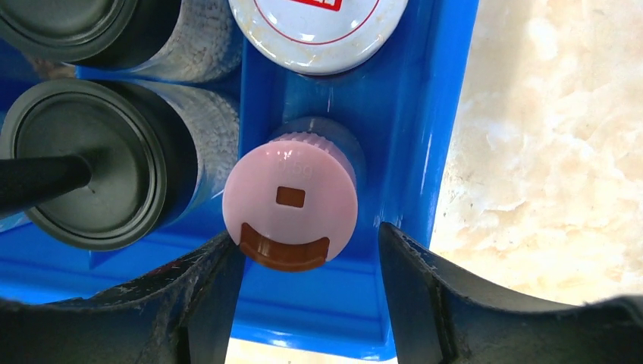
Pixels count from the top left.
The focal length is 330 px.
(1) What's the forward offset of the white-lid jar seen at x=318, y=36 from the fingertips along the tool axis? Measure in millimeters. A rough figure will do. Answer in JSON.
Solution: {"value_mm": 26}
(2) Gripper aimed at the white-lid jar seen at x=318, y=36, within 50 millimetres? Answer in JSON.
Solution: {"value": false}
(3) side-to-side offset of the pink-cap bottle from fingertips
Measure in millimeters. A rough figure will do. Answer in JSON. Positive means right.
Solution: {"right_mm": -6}
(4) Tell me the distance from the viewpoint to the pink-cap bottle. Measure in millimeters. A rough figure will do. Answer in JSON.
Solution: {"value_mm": 109}
